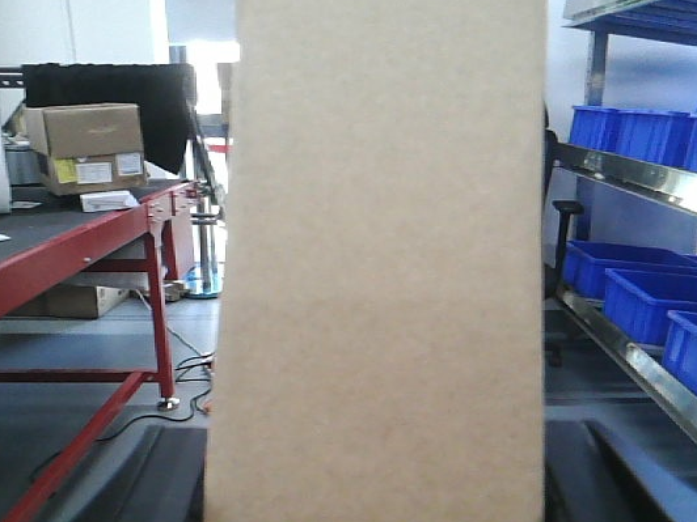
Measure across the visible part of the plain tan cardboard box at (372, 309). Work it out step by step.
Real size ≈ 4.2 cm
Edge pixels: (222, 308), (542, 311)
Size in the image = √((542 − 222)² + (311 − 308)²) = 320 px
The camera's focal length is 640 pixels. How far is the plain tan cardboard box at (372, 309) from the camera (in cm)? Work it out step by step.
Distance from the camera = focal length × real size / size in the image = 640 × 4.2 / 320 = 8.4 cm
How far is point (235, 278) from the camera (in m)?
0.087
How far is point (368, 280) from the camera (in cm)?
8.6
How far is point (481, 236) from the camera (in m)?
0.086
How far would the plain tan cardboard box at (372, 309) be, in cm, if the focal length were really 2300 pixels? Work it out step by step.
Distance from the camera = focal length × real size / size in the image = 2300 × 4.2 / 320 = 30.2 cm
